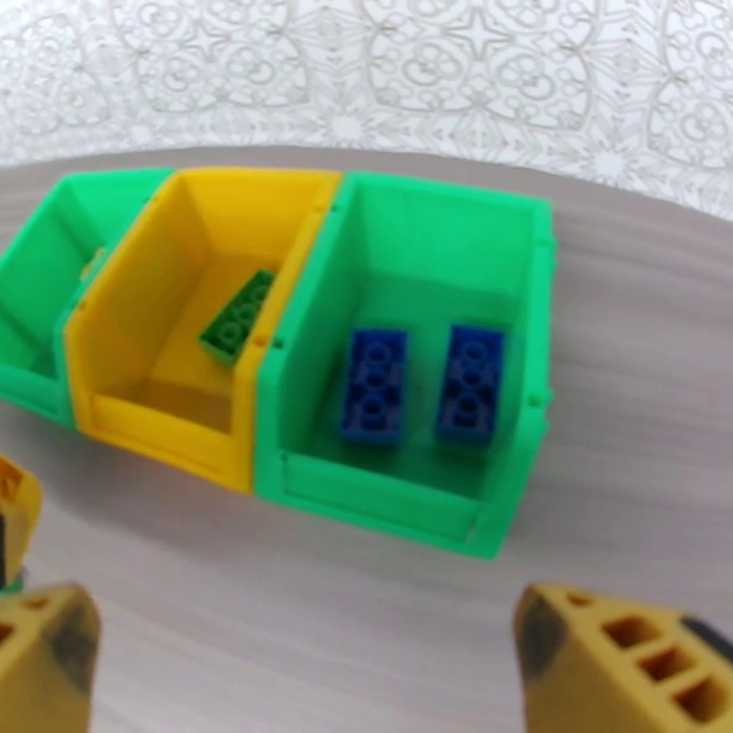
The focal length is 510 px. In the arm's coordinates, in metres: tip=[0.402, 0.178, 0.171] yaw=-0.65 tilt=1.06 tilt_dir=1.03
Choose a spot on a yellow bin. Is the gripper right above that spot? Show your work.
Yellow bin: pixel (142, 382)
Spot straight below the gripper: (385, 642)
Error right in the picture ≈ -0.144 m
Error up in the picture ≈ 0.160 m
Picture right, in the arm's axes = (cos(yaw), sin(yaw)) = (cos(-0.65), sin(-0.65)) = (0.796, -0.605)
Picture up, in the arm's axes = (-sin(yaw), cos(yaw)) = (0.605, 0.796)
Move = error right · picture right + error up · picture up = -0.144 · (0.796, -0.605) + 0.160 · (0.605, 0.796) = (-0.018, 0.214) m
New position = tip + move = (0.402, 0.178) + (-0.018, 0.214) = (0.384, 0.392) m
Distance to move = √((-0.018)² + 0.214²) = 0.215 m
Lined up (within 0.02 m)? 0.215 ≥ 0.02, so no
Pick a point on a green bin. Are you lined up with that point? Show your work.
Green bin: pixel (421, 258)
Spot straight below the gripper: (385, 642)
Error right in the picture ≈ 0.042 m
Error up in the picture ≈ 0.216 m
Picture right, in the arm's axes = (cos(yaw), sin(yaw)) = (cos(-0.65), sin(-0.65)) = (0.796, -0.605)
Picture up, in the arm's axes = (-sin(yaw), cos(yaw)) = (0.605, 0.796)
Move = error right · picture right + error up · picture up = 0.042 · (0.796, -0.605) + 0.216 · (0.605, 0.796) = (0.164, 0.147) m
New position = tip + move = (0.402, 0.178) + (0.164, 0.147) = (0.566, 0.325) m
Distance to move = √(0.164² + 0.147²) = 0.220 m
Lined up (within 0.02 m)? 0.220 ≥ 0.02, so no
